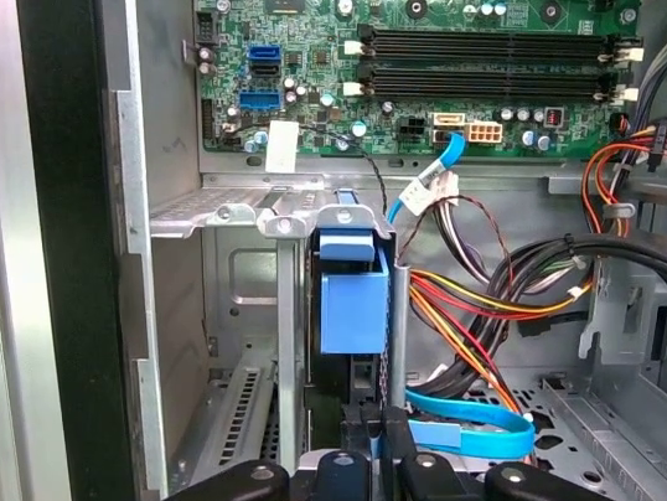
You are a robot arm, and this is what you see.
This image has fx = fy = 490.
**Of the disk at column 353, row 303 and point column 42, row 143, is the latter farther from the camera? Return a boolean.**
false

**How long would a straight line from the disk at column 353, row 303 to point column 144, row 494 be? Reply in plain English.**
Around 3.5 inches.

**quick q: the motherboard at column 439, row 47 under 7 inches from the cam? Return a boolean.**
false

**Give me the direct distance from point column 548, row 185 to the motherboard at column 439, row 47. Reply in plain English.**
Around 4.1 inches, point to point.

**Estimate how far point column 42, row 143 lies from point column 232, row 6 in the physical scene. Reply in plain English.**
Looks like 6.8 inches.

